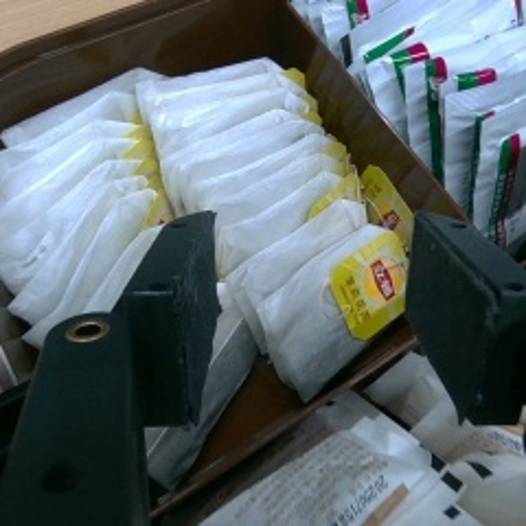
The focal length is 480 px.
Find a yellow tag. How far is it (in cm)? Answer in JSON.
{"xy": [369, 275], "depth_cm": 15.7}
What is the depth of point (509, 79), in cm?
14.9
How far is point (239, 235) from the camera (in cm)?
14.8
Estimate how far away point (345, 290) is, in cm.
15.3
